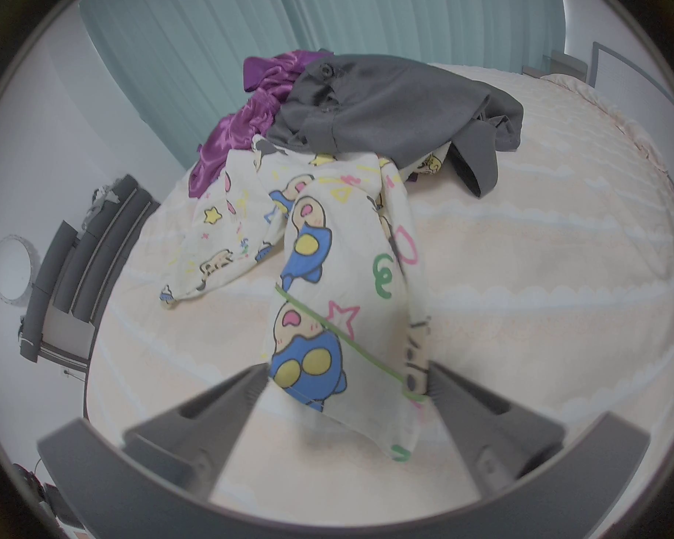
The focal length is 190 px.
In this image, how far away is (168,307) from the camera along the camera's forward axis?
0.163 meters

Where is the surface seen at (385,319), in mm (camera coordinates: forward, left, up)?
(94, -25, -26)

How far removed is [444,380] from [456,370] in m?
0.020

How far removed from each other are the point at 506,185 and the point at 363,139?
0.141 meters

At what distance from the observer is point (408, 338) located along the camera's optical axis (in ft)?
0.319

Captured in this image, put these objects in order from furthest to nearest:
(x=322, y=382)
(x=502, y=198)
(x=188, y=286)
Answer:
(x=188, y=286), (x=502, y=198), (x=322, y=382)

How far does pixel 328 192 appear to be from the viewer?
104 mm

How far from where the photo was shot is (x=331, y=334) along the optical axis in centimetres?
8.8

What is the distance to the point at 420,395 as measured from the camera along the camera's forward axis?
3.27 inches

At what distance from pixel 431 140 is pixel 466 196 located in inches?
2.68

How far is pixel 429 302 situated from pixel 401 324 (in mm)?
24

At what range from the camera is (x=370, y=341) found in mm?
91

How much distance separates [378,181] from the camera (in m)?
0.110

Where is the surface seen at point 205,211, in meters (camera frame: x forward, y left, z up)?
(0.179, 0.144, 0.064)

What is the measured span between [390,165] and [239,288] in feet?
0.480

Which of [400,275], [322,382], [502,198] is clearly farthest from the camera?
[502,198]

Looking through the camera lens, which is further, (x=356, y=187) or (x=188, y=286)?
(x=188, y=286)

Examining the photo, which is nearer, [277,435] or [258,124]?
[277,435]

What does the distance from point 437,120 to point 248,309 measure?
7.12 inches

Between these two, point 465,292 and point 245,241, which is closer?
point 465,292

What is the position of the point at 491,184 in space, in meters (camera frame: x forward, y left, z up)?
(0.121, -0.127, 0.070)

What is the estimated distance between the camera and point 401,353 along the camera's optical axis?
0.311ft

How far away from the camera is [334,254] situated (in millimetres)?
97
